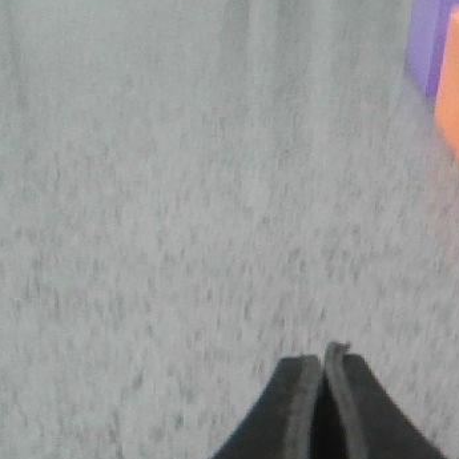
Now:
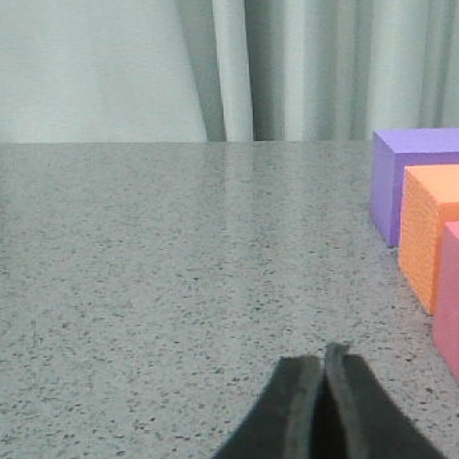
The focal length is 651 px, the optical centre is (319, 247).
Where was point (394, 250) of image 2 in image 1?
[432, 100]
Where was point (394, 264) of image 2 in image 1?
[431, 114]
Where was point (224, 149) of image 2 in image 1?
out of view
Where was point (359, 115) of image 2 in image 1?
out of view
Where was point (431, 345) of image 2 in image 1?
out of view
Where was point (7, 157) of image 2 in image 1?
out of view
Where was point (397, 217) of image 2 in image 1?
[435, 66]
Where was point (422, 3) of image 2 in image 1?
out of view
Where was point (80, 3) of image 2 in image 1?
out of view
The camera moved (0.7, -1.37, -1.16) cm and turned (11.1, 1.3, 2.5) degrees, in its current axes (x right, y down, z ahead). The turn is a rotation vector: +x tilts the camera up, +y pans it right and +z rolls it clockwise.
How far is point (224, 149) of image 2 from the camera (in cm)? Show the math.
In image 1: out of view, so can't triangulate
Depth by eye ≈ 60.4 cm
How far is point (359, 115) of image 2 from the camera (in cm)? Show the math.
In image 1: out of view, so can't triangulate
Depth by eye ≈ 66.2 cm
